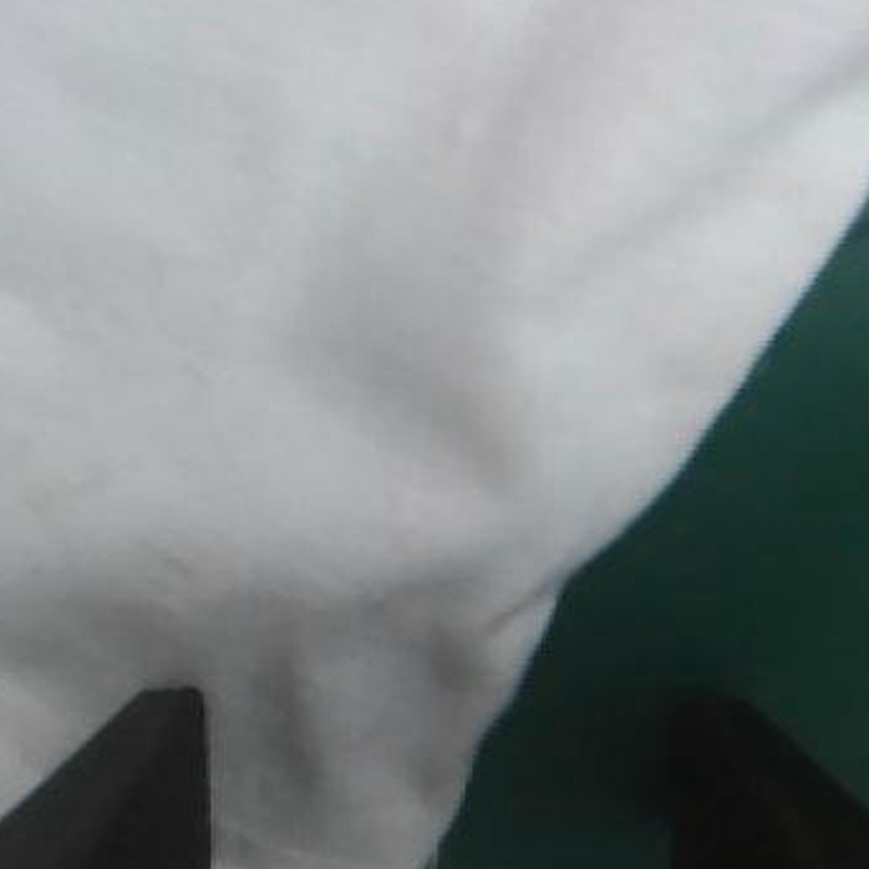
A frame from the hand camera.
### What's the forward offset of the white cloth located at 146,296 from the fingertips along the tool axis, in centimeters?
0.9 cm forward.

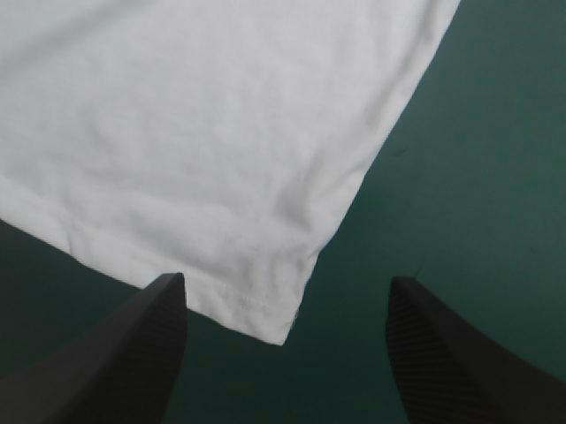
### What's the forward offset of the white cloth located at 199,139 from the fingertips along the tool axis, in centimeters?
12.9 cm forward.

